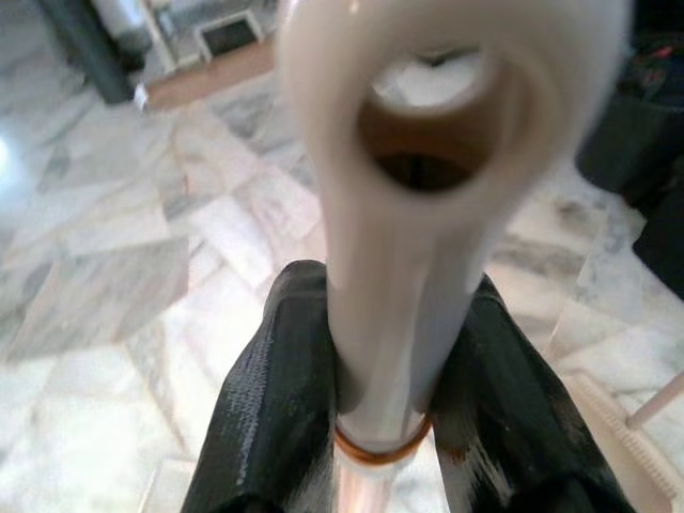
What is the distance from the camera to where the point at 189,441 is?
2.736ft

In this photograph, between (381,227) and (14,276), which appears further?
(14,276)

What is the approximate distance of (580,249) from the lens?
951mm

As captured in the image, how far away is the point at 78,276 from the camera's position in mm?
1124

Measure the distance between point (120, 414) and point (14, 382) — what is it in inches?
11.53

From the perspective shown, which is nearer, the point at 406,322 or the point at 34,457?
the point at 406,322

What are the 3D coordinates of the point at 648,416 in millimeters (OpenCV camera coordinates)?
(514, 274, 737)

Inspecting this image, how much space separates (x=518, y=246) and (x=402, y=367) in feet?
3.246

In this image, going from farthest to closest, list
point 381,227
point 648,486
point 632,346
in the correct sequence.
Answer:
point 632,346, point 648,486, point 381,227

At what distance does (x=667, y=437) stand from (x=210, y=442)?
0.915 m

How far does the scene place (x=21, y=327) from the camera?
1.055 m

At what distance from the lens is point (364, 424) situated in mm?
82

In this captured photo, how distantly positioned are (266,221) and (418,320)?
43.35 inches

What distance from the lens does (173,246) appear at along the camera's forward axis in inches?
44.76

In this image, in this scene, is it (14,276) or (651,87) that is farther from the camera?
(14,276)

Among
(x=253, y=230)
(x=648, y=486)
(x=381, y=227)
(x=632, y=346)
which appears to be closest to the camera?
(x=381, y=227)

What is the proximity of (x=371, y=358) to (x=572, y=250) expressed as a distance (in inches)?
39.94

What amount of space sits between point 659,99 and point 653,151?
103 millimetres

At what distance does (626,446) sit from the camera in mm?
715

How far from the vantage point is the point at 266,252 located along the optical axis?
1075 millimetres

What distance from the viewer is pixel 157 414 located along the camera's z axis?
2.869ft

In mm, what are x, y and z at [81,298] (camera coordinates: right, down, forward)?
(-658, 109, 1078)

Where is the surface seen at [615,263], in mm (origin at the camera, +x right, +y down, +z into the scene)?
(573, 18, 921)
